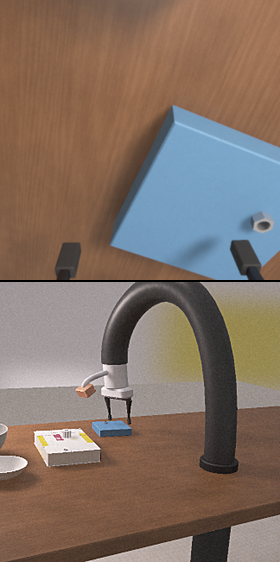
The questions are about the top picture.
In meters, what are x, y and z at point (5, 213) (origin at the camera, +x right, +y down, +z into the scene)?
(-0.095, 0.052, 0.182)

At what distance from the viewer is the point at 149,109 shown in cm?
13.6

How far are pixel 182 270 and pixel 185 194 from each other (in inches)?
3.80

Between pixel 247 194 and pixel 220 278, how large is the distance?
71mm

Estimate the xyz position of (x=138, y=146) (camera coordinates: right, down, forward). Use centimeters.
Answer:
(-0.1, 0.3, 14.7)

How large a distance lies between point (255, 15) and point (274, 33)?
12 millimetres

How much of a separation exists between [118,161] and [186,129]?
5.2 centimetres

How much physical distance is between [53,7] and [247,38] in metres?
0.087

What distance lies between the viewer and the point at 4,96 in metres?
0.138

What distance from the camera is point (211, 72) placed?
12.4 centimetres

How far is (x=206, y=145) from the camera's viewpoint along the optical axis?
12.1 centimetres

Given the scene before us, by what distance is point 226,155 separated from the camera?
12.3 centimetres

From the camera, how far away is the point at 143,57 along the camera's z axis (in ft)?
0.404

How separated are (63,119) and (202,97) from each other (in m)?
0.075

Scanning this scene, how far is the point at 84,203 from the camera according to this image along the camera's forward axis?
172 mm

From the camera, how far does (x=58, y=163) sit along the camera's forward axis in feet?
0.515

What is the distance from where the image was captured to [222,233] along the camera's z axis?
148 mm

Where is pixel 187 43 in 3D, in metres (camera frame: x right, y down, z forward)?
(0.022, -0.044, 0.119)
